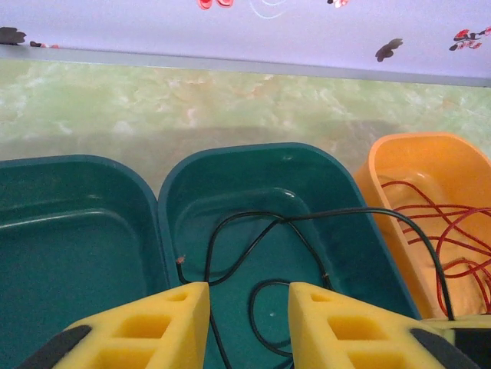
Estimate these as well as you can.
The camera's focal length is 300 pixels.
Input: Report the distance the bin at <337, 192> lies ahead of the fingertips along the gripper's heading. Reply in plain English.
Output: Along the tool axis, the bin at <337, 192> sits beyond the tool tip by 6.4 inches.
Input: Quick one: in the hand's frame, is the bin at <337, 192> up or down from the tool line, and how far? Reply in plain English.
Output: In gripper coordinates, the vertical correction needed to align with the bin at <337, 192> is 2.5 inches down.
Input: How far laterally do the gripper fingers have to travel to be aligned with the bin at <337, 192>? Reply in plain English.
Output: Measured left/right from the fingertips, the bin at <337, 192> sits 3.0 inches to the right.
